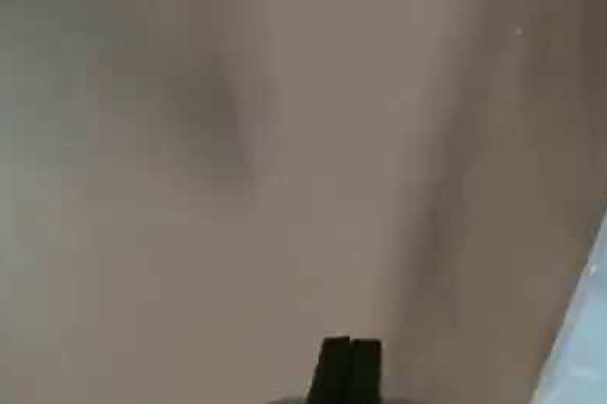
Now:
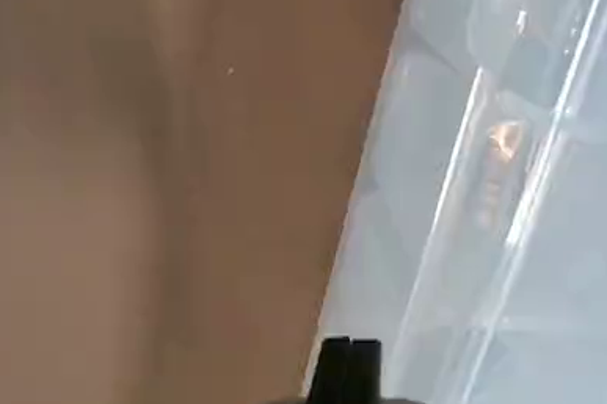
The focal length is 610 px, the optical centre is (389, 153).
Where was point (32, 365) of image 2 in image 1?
[288, 331]
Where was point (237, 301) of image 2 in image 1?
[485, 282]
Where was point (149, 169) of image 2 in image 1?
[418, 145]
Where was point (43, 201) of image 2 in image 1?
[316, 173]
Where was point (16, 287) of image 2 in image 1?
[283, 256]
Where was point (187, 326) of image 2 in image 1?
[434, 304]
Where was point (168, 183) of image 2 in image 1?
[434, 160]
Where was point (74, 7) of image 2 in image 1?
out of view
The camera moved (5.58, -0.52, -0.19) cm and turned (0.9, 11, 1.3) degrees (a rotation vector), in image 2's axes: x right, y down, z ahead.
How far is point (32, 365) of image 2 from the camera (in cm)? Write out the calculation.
In image 1: (288, 331)
Lens distortion: small
With the camera's turn undone = (288, 331) rotated by (-0.9, -11, -1.3) degrees = (166, 355)
Parallax in x = 166 - 32 = 134 px
Pixels from centre = 166 - 389 = -223 px
Depth = (focal length * move right - pixels from centre * move ahead) / parallax = (610 * 5.58 - (-223) * (-0.19)) / 134 = (3403.8 - 42.37) / 134 = 3361.43 / 134 = 25.1 cm
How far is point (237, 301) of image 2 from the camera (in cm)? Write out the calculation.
In image 1: (485, 282)
Lens distortion: small
With the camera's turn undone = (485, 282) rotated by (-0.9, -11, -1.3) degrees = (370, 290)
Parallax in x = 370 - 237 = 133 px
Pixels from centre = 370 - 389 = -19 px
Depth = (focal length * move right - pixels from centre * move ahead) / parallax = (610 * 5.58 - (-19) * (-0.19)) / 133 = (3403.8 - 3.61) / 133 = 3400.19 / 133 = 25.6 cm
